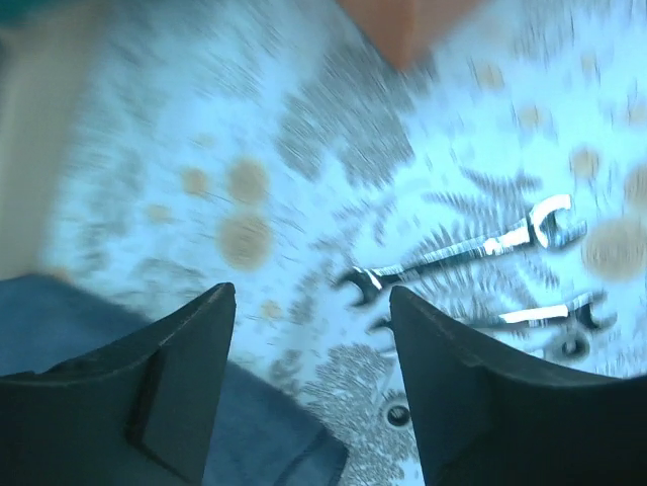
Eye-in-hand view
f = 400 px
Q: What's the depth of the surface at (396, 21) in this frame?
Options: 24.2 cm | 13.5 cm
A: 24.2 cm
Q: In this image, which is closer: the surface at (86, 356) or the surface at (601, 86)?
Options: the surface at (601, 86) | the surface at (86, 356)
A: the surface at (86, 356)
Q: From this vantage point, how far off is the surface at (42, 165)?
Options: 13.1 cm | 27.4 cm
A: 27.4 cm
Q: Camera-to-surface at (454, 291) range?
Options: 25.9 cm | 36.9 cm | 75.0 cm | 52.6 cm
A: 25.9 cm
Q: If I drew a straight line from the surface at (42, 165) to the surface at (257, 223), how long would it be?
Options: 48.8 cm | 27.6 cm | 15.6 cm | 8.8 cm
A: 15.6 cm
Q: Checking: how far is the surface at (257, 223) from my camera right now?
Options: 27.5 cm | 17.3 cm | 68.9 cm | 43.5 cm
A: 27.5 cm
